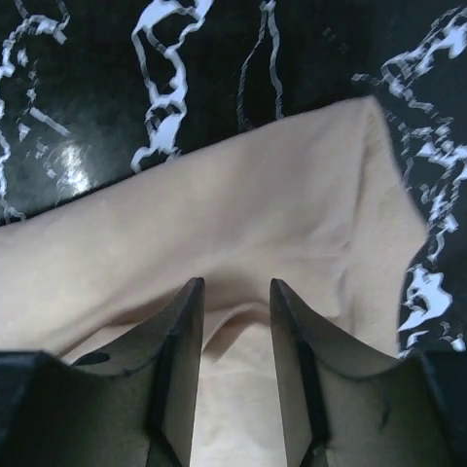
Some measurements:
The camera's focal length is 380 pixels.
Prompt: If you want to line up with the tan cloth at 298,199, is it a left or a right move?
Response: Right

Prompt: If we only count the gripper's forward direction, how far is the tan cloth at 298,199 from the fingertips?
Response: ~5.0 cm

